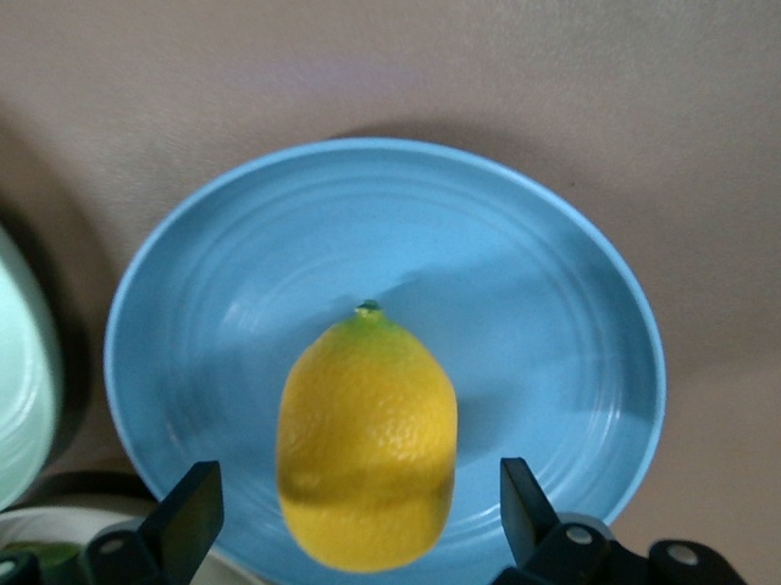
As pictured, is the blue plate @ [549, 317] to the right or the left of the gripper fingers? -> right
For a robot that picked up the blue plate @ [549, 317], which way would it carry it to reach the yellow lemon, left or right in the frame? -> left
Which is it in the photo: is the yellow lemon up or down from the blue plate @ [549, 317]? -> down
